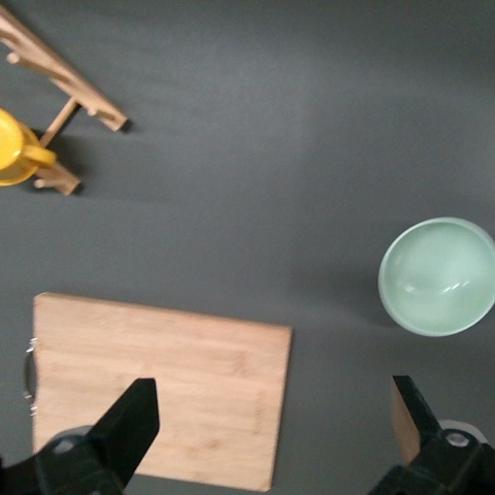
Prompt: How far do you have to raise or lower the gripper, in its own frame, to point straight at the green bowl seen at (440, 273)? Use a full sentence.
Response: The up/down move of the end effector in its own frame that lines it up with the green bowl is 0.7 cm up.

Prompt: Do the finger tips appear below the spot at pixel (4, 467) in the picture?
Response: No.

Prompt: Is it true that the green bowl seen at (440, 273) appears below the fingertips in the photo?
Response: No.

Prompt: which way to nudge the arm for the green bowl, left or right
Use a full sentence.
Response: To center on the green bowl, the arm must translate right.

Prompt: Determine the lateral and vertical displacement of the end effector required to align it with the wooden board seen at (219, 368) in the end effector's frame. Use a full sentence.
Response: Aligning the claw with the wooden board seen at (219, 368) in the end effector's frame takes 9.6 cm to the left and 11.9 cm down.

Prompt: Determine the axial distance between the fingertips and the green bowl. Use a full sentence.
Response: Measured along the approach axis, the fingertips are short of the green bowl by 32.2 cm.

